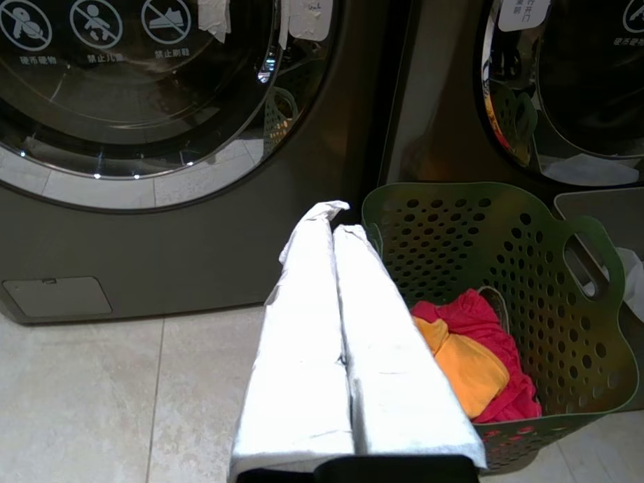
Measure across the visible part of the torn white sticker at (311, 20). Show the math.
True size: about 4.7 cm
Edge pixels: (289, 20), (330, 20)
Apparent size = 330 - 289 = 41 px
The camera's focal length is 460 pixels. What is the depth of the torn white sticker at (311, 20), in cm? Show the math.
Distance from the camera = focal length * true size / apparent size = 460 * 4.7 / 41 = 52.7 cm
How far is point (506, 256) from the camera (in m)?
0.749
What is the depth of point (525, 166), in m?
0.669
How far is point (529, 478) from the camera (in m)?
0.695
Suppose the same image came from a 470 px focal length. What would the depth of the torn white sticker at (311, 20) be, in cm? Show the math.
Distance from the camera = focal length * true size / apparent size = 470 * 4.7 / 41 = 53.9 cm
